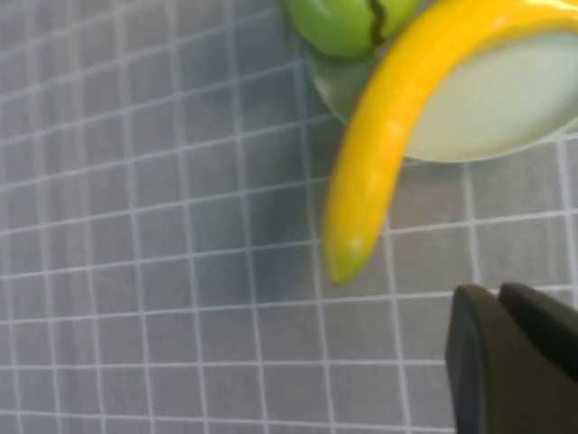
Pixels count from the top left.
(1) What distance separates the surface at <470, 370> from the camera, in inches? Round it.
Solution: 4 inches
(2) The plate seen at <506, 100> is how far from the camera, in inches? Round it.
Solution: 12 inches
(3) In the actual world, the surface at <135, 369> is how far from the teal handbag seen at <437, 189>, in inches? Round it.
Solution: No teal handbag in view
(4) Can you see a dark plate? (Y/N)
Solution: N
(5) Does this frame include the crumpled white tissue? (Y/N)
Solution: N
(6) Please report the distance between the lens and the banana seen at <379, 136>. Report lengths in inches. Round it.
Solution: 10 inches
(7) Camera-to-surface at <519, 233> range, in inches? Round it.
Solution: 12 inches
